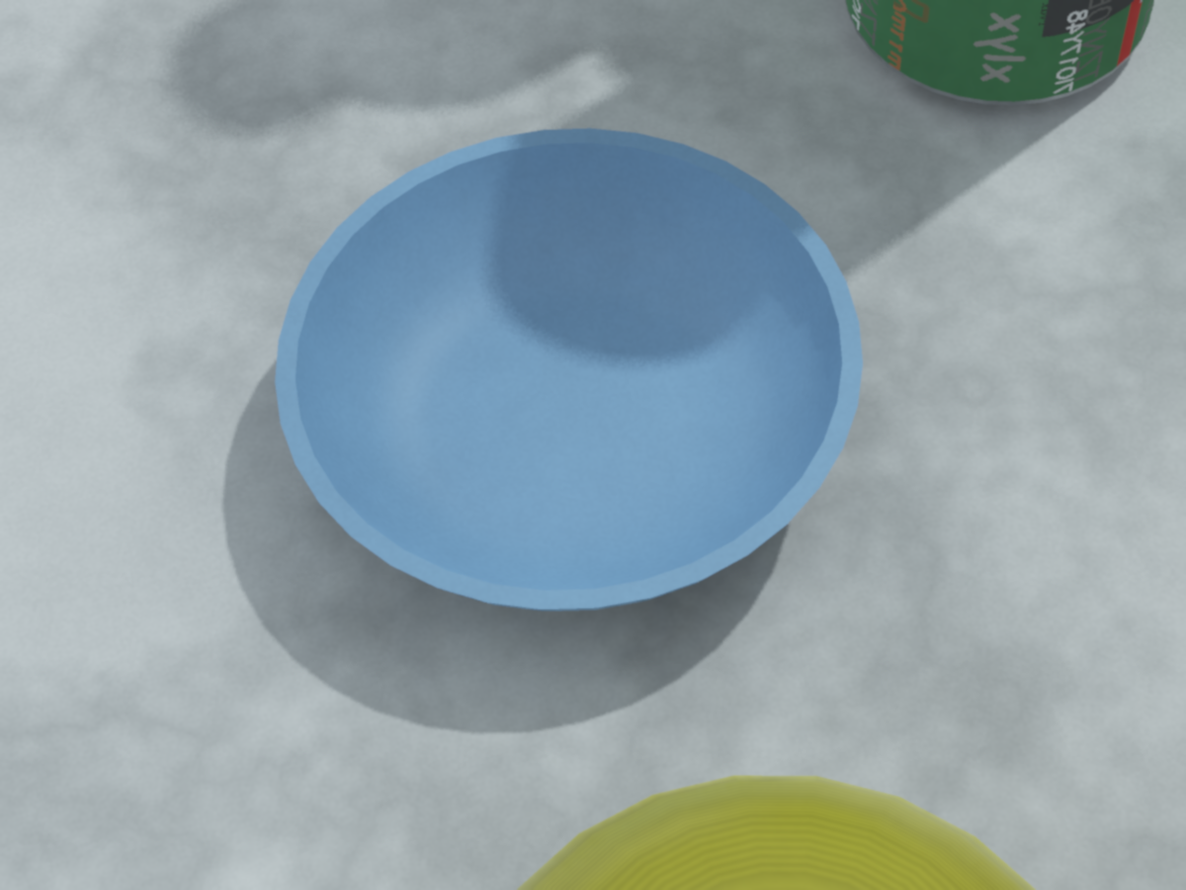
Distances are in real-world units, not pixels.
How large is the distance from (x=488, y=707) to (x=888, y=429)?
7.6 centimetres

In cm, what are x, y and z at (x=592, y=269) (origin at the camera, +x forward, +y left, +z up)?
(35.9, 0.0, 2.8)

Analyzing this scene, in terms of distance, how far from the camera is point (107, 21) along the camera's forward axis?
40.0cm

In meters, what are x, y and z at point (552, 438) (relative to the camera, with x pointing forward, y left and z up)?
(0.343, 0.006, 0.001)

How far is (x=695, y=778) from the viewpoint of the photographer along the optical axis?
316 mm

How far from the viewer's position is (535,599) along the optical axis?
1.015 ft

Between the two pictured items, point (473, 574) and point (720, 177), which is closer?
point (473, 574)

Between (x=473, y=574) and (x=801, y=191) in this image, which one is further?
(x=801, y=191)

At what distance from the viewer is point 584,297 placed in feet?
1.173

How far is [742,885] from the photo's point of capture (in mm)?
232

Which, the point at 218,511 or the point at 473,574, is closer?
the point at 473,574

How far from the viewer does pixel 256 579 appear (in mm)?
336

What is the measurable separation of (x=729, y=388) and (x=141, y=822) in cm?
10.9

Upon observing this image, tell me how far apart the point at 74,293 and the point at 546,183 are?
0.080 m

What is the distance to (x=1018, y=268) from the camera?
362 mm

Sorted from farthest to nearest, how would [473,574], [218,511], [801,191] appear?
[801,191], [218,511], [473,574]

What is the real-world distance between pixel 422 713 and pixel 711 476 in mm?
56

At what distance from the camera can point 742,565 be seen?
1.097 ft

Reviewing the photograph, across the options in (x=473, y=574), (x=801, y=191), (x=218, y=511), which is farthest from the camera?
(x=801, y=191)

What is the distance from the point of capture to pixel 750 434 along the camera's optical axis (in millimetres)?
341

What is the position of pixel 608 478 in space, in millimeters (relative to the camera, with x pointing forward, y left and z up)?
(339, -2, -5)

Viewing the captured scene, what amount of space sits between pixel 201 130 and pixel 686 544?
12.1 cm
